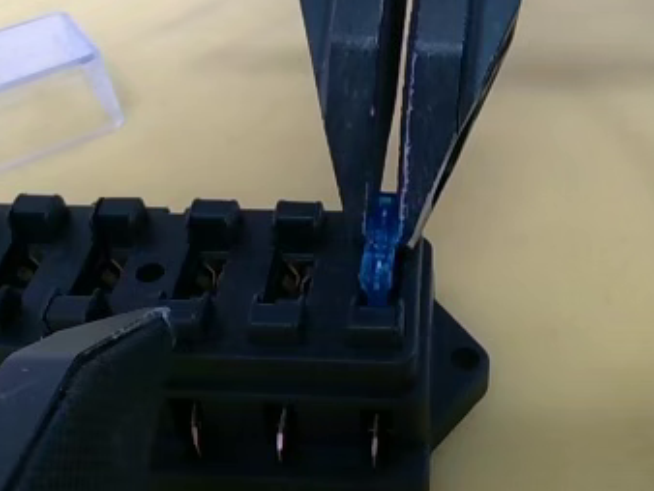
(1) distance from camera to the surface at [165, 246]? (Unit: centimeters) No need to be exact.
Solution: 13
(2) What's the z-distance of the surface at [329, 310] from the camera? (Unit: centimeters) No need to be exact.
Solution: 12
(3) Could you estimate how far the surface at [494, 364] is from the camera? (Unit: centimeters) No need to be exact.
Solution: 14
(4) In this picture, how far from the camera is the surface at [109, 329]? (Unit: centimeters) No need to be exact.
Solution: 9
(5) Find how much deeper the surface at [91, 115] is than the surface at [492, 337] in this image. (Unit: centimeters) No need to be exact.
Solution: 7
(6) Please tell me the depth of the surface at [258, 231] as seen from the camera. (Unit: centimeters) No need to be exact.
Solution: 13
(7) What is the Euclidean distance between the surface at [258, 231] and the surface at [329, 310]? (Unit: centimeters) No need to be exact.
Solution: 2
